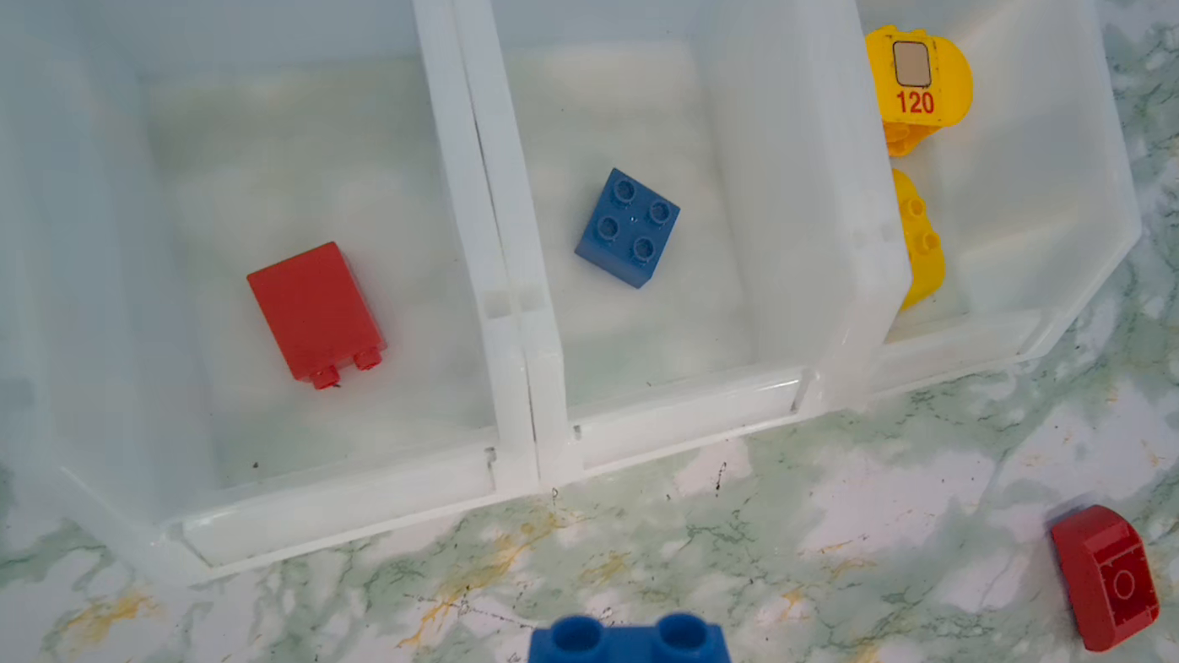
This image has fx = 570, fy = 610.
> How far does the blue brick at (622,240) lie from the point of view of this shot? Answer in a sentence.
The range from the camera to the blue brick at (622,240) is 229 mm.
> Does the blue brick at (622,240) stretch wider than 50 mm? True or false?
False
